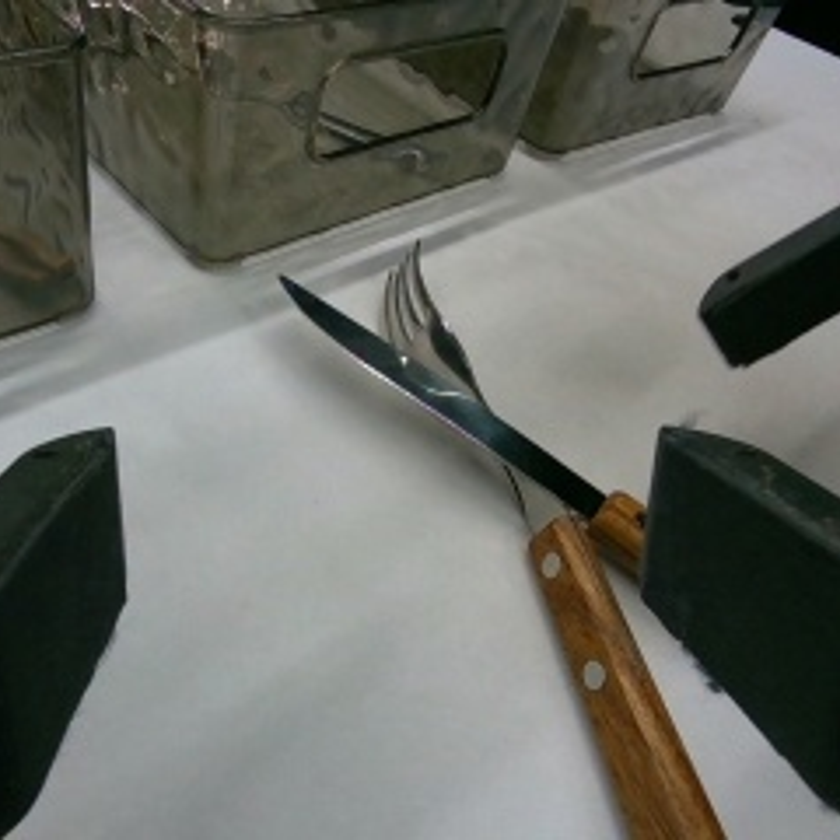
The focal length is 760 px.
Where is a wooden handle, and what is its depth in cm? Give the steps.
Location: (656, 785)
Edges: (585, 702), (645, 674)
Size in the image = √((645 - 585)² + (702 - 674)²) = 66 px
Physical size ≈ 1.3 cm
Depth = focal length · physical size / size in the image = 760 · 1.3 / 66 = 15.0 cm
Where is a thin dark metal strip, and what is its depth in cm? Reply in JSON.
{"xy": [411, 376], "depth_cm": 20.1}
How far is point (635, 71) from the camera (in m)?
0.320
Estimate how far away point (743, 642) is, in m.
0.082
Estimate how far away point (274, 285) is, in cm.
24.2
